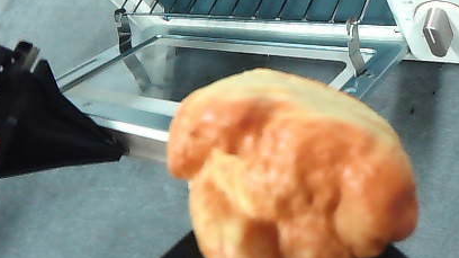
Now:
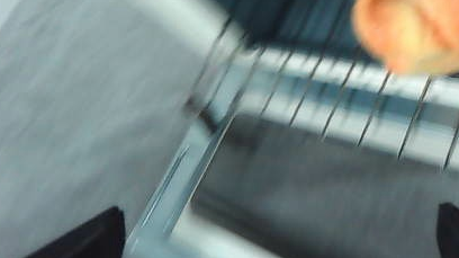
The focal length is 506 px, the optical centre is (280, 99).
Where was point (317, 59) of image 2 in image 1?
[214, 17]
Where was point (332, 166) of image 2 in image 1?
hidden
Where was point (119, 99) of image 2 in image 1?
[66, 72]
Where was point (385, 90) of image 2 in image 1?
[258, 35]
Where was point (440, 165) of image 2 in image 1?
hidden
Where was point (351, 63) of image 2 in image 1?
[236, 18]
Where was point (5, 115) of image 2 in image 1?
out of view
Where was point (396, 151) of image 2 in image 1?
hidden
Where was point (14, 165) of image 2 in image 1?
out of view
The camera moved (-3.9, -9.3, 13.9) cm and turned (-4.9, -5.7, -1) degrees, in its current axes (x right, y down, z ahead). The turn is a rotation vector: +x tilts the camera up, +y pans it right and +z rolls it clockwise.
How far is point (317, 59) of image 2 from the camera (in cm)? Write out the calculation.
Same point in image 1: (214, 17)
Lens distortion: small
With the camera's turn undone = (214, 17) rotated by (4.9, 5.7, 1) degrees = (266, -28)
Shift in y = -28 - 59 = -87 px
Pixels from centre = -28 - 99 = -127 px
Depth = (focal length * move down - pixels from centre * move ahead) / shift = (506 * (-9.3) - (-127) * 13.9) / (-87) = (-4705.8 - (-1765.3)) / (-87) = -2940.5 / (-87) = 33.8 cm
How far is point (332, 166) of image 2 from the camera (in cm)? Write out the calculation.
Same point in image 1: hidden, so can't triangulate
Estimated depth ≈ 35.5 cm
